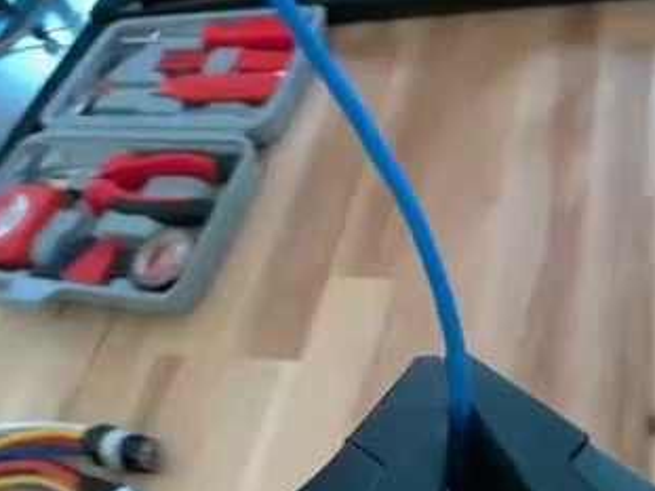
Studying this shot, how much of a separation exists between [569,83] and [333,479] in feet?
1.269

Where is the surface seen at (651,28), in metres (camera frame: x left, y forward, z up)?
(-0.197, 0.407, 0.132)

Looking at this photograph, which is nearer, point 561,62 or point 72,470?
point 72,470

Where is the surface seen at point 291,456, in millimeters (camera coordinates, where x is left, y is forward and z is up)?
(17, 318, -100)

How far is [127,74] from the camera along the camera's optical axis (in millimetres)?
533

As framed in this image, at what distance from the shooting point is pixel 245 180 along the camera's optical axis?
0.420m

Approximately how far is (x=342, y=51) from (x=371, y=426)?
1.460 feet

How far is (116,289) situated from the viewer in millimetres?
396

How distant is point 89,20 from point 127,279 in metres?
0.300

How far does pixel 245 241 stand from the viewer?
41.3cm

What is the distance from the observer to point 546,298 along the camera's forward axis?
323 mm

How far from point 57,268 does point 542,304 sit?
0.954ft

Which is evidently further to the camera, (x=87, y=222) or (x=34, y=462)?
(x=87, y=222)

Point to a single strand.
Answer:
(451, 367)

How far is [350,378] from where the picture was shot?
0.333m

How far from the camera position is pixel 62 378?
0.395 meters

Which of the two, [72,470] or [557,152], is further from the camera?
[557,152]

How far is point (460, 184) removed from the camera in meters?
0.384
